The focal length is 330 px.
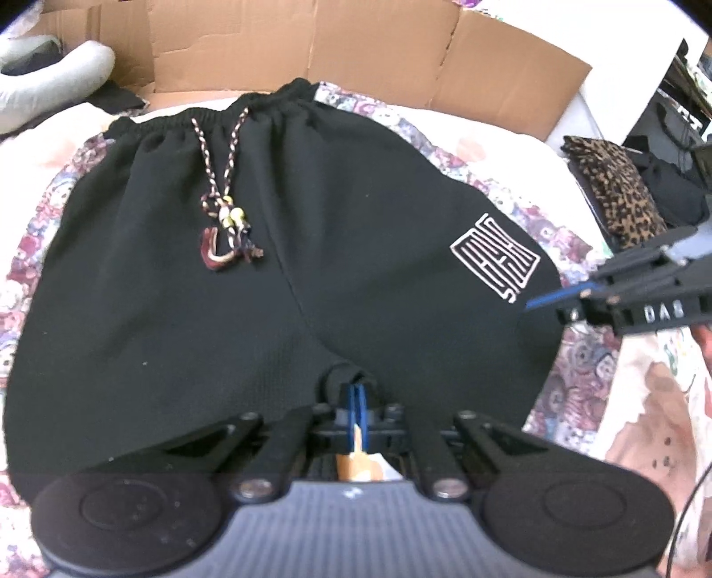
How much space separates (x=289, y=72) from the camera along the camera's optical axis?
1.380 ft

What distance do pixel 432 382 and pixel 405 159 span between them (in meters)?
0.267

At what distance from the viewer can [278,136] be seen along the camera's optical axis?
0.320 metres

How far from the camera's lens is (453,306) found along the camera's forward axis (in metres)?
0.261

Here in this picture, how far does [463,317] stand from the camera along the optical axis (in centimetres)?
25.7

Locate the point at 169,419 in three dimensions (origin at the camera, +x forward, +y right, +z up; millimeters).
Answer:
(177, -121, -74)

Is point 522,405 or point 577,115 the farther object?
point 577,115

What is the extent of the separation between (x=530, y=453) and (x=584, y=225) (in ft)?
1.446

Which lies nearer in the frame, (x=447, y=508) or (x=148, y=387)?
(x=447, y=508)

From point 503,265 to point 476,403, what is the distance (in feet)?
0.458

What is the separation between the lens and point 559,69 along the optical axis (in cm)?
31.3

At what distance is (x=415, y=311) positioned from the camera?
252mm

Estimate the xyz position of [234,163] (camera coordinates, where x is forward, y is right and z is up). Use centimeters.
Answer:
(28.8, -12.2, 14.3)

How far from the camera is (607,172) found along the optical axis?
36.4 cm

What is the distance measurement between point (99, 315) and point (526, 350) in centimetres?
35.6

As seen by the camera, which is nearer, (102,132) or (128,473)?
(128,473)

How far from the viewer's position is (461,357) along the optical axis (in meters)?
0.240

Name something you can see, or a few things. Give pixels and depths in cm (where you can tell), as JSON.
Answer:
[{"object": "black shorts", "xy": [275, 285], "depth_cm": 23.9}, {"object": "floral bedspread", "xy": [631, 417]}]
